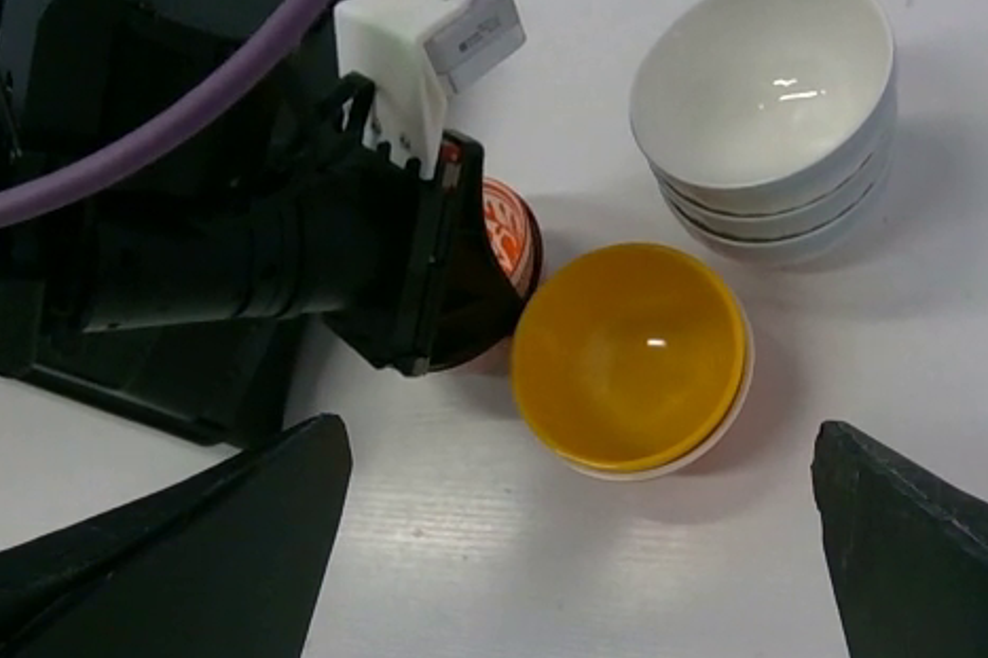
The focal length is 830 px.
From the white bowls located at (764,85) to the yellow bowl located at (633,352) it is 0.144 m.
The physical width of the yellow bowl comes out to 0.113 m.
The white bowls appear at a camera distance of 0.391 m.
